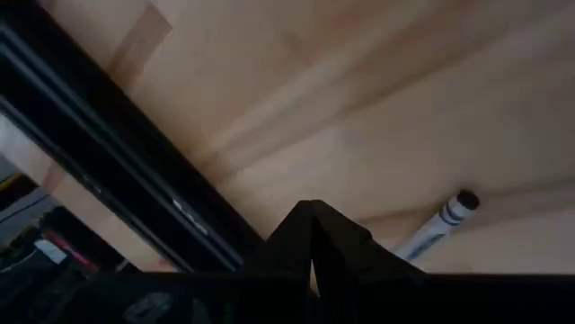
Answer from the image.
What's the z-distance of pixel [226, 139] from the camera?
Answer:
approximately 141 millimetres
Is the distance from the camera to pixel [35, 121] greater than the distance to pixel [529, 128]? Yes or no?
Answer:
yes
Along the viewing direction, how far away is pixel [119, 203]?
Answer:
approximately 185 millimetres
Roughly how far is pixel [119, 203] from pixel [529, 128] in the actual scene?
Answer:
approximately 211 millimetres
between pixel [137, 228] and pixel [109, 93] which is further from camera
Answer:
pixel [137, 228]
